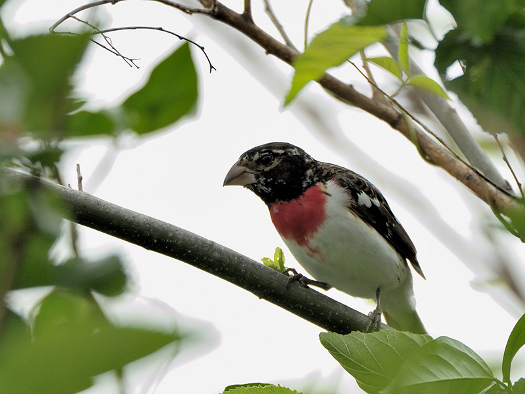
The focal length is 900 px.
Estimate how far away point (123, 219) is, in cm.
59.6
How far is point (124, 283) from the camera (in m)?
0.395
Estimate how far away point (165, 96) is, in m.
0.427
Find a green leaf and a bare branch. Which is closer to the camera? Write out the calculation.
Green leaf: pixel (332, 52), depth: about 50.7 cm
Bare branch: pixel (159, 30), depth: about 61.7 cm
Depths: 50.7 < 61.7
Answer: green leaf
